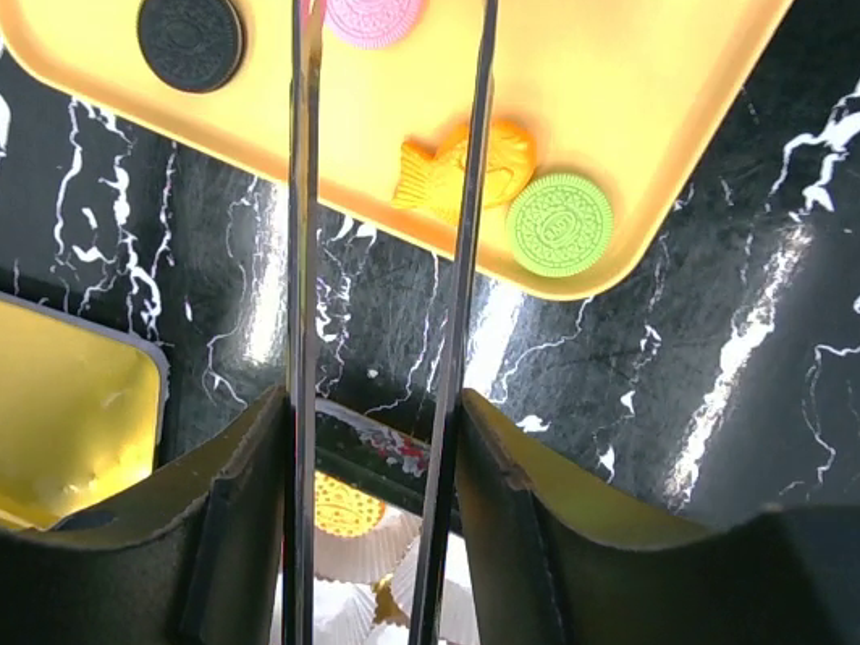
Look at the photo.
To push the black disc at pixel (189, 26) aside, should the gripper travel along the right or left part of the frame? left
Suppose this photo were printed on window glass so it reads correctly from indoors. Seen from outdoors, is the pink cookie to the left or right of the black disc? left
